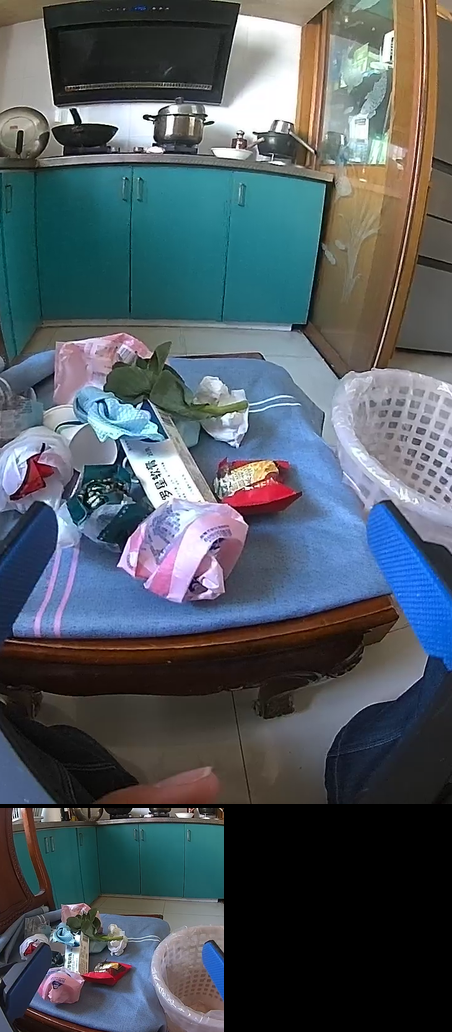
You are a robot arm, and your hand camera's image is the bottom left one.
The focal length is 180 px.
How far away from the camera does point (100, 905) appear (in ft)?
5.73

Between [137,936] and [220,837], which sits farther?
[220,837]

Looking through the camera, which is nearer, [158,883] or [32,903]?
[32,903]

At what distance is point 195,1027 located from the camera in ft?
0.66

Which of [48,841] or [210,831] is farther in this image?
[210,831]

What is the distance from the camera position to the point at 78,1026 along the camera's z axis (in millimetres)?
260

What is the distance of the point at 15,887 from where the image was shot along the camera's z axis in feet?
1.59

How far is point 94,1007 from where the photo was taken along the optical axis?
0.951ft

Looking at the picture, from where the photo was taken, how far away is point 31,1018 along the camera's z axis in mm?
291

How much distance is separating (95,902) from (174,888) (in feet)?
2.60

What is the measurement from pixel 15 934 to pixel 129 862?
1.41 metres

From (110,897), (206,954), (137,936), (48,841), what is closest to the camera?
(206,954)

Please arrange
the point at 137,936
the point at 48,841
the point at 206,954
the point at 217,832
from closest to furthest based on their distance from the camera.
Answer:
the point at 206,954 < the point at 137,936 < the point at 48,841 < the point at 217,832

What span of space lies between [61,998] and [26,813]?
57.7cm

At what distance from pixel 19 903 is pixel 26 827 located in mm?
267

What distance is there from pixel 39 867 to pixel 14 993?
1.948 feet

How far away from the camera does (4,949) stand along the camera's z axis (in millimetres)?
396

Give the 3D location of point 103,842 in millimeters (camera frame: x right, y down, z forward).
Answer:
(-95, -746, 1634)

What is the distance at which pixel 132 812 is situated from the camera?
1.80 meters

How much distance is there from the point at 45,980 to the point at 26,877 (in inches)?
30.67

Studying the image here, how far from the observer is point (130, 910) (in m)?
1.60

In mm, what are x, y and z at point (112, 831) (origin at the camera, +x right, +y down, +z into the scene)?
(-2, -824, 1555)

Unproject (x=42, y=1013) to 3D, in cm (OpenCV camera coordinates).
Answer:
(-12.8, 17.4, 28.3)
